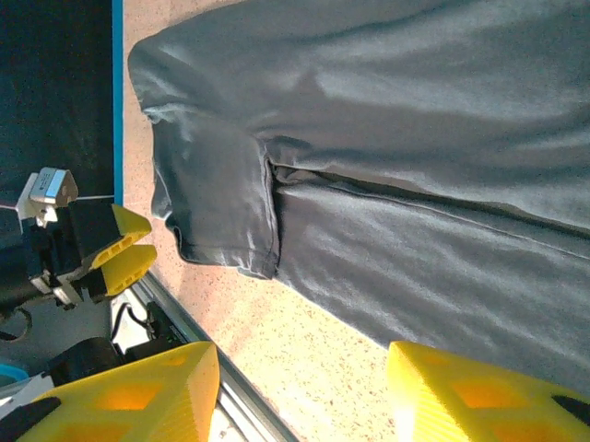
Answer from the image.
- viewer distance to the t-shirt located at (415,137): 21.8 cm
